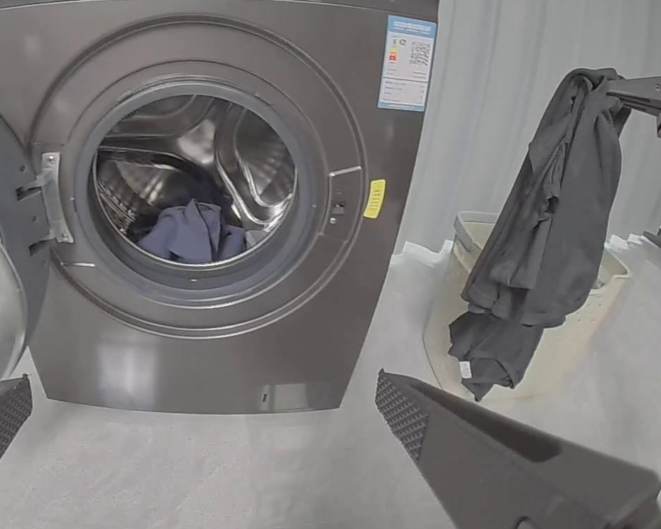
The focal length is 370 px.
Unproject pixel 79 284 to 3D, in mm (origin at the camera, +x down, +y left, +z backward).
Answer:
(43, 366, -465)

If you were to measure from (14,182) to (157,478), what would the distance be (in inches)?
21.71

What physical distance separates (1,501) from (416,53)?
92.7 centimetres

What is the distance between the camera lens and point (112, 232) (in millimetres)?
494

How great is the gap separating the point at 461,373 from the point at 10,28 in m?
0.918

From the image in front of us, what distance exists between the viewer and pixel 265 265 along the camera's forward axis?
1.762 feet

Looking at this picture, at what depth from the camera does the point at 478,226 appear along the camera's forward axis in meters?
0.908

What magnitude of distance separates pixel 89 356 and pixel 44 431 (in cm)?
21.2

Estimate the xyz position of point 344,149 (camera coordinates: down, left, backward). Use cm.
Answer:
(-14.5, -2.2, -46.9)

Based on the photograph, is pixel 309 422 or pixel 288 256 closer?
pixel 288 256

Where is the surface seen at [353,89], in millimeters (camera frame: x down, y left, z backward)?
(-205, -37, -422)

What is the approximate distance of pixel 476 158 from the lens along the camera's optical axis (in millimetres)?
1315

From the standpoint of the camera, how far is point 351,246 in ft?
1.804

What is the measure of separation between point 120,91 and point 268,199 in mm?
476

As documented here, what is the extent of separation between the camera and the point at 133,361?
56.8cm

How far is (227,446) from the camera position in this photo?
66.6 centimetres

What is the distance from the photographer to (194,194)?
74.6 cm

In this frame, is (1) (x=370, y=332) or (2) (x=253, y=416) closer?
(2) (x=253, y=416)

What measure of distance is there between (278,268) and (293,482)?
1.333ft

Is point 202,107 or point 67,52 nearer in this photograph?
point 67,52

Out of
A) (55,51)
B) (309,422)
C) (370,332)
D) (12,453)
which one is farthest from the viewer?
(370,332)

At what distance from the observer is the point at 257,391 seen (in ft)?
2.243

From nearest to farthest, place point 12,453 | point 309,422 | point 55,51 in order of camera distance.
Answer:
point 55,51 → point 12,453 → point 309,422
